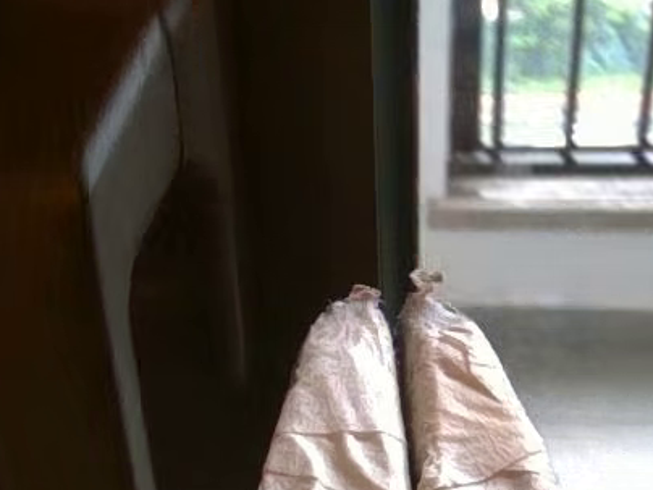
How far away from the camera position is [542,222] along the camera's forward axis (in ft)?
6.389

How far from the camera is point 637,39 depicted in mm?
1925

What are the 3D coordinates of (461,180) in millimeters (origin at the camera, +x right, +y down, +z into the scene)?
(250, -116, 2027)

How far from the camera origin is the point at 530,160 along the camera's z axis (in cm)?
203.5

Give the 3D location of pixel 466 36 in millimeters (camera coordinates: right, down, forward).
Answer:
(244, -363, 1948)

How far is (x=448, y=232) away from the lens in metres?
1.941

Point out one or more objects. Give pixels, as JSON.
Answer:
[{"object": "slim dark handle", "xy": [125, 194]}]

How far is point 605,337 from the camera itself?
2.020 meters

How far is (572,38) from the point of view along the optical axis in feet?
6.371

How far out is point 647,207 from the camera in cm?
192.8

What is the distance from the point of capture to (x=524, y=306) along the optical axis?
201.0 centimetres
